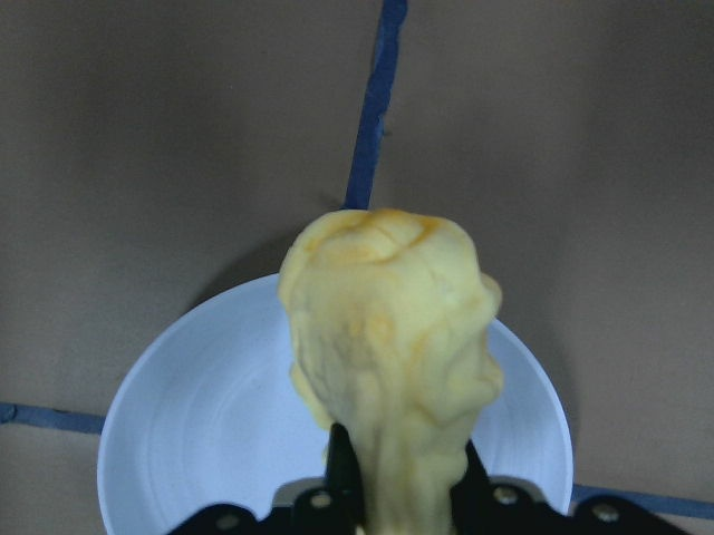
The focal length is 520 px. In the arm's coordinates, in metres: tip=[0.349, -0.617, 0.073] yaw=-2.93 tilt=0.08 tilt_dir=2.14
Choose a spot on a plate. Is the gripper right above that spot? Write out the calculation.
Plate: pixel (209, 424)
Going straight down, the gripper lands at: (380, 363)
Error right in the picture ≈ -0.078 m
Error up in the picture ≈ -0.024 m
Picture right, in the arm's axes = (cos(yaw), sin(yaw)) = (cos(-2.93), sin(-2.93)) = (-0.978, -0.210)
Picture up, in the arm's axes = (-sin(yaw), cos(yaw)) = (0.210, -0.978)
Move = error right × picture right + error up × picture up = -0.078 × (-0.978, -0.210) + (-0.024) × (0.210, -0.978) = (0.071, 0.040) m
Target = tip + move = (0.349, -0.617) + (0.071, 0.040) = (0.420, -0.577) m
Distance to move = √(0.071² + 0.040²) = 0.081 m
Lined up (within 0.02 m)? 0.081 ≥ 0.02, so no
